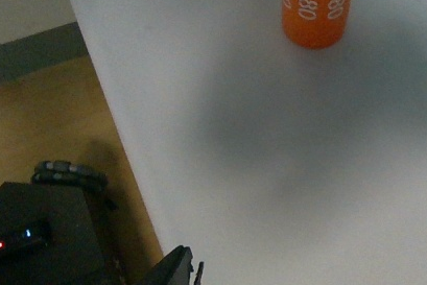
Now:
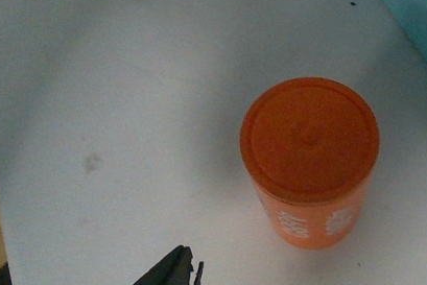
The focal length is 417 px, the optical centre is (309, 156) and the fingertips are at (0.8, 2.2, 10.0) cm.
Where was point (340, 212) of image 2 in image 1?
out of view
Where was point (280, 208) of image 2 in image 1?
out of view
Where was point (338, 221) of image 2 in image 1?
[336, 0]
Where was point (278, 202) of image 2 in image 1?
out of view
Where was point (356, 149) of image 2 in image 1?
out of view
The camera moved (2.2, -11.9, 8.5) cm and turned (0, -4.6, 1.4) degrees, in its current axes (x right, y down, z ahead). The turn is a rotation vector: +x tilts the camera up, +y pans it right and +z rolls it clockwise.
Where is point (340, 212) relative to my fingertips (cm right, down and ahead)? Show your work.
In image 1: out of view, so can't triangulate
Estimated depth ≈ 14.5 cm
Right of the camera = (x - centre x) * depth / focal length = (340 - 309) * 14.5 / 417 = 1.1 cm
Down from the camera = (y - centre y) * depth / focal length = (212 - 156) * 14.5 / 417 = 1.9 cm
Offset = (right, down, depth) - fingertips = (1.1, 1.9, 14.5) - (0.8, 2.2, 10.0) = (0.3, -0.3, 4.5) cm
Would the fingertips close on that exact spot? no
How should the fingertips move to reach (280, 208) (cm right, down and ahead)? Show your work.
In image 1: out of view, so can't triangulate
Estimated depth ≈ 13.9 cm
Right of the camera = (x - centre x) * depth / focal length = (280 - 309) * 13.9 / 417 = -1.0 cm
Down from the camera = (y - centre y) * depth / focal length = (208 - 156) * 13.9 / 417 = 1.7 cm
Offset = (right, down, depth) - fingertips = (-1.0, 1.7, 13.9) - (0.8, 2.2, 10.0) = (-1.8, -0.5, 3.9) cm
Would the fingertips close on that exact spot? no
